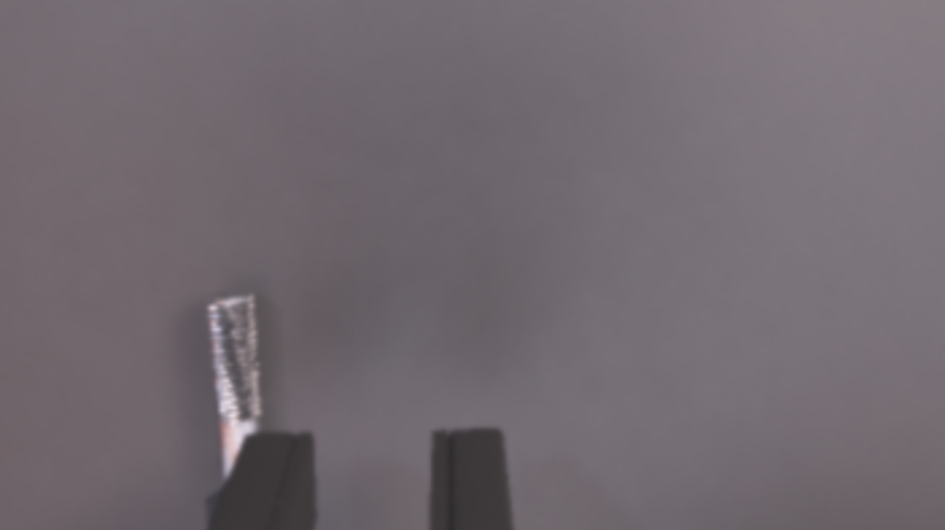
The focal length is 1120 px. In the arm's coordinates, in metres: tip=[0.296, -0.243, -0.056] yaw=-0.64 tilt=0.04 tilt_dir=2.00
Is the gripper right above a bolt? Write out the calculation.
Bolt: at (232, 375)
Spot straight below the gripper: (388, 405)
Error right in the picture ≈ -0.020 m
Error up in the picture ≈ 0.007 m
Picture right, in the arm's axes = (cos(yaw), sin(yaw)) = (cos(-0.64), sin(-0.64)) = (0.802, -0.597)
Picture up, in the arm's axes = (-sin(yaw), cos(yaw)) = (0.597, 0.802)
Move = error right * picture right + error up * picture up = -0.020 * (0.802, -0.597) + 0.007 * (0.597, 0.802) = (-0.012, 0.018) m
Target = tip + move = (0.296, -0.243) + (-0.012, 0.018) = (0.284, -0.225) m
Distance to move = sqrt((-0.012)^2 + 0.018^2) = 0.022 m
Lined up (within 0.02 m)? 0.022 >= 0.02, so no
